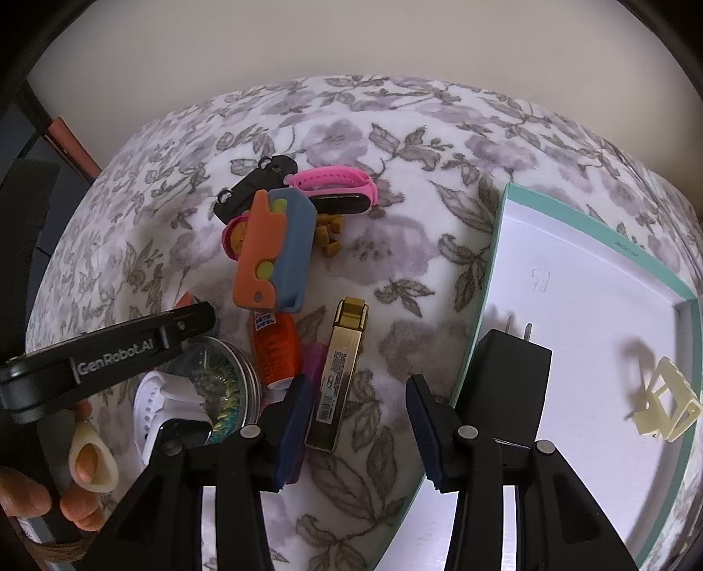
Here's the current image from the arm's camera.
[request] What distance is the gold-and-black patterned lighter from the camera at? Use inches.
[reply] About 5.5 in.
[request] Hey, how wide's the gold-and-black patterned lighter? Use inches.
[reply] About 0.6 in.
